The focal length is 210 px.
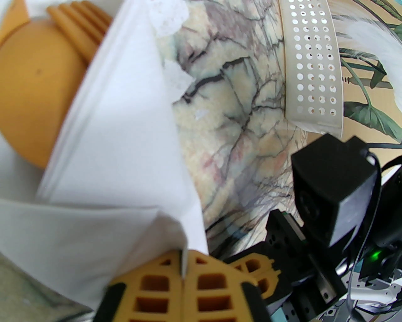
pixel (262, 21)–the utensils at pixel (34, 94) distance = 220 mm
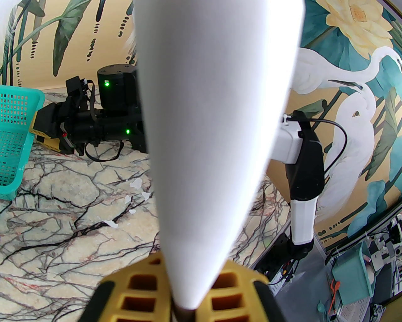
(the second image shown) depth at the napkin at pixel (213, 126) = 38 mm
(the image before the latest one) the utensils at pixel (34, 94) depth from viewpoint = 44 mm
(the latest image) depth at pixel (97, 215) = 384 mm
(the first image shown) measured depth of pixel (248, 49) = 150 mm
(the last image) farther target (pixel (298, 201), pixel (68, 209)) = pixel (68, 209)
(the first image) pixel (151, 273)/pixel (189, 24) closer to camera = pixel (151, 273)
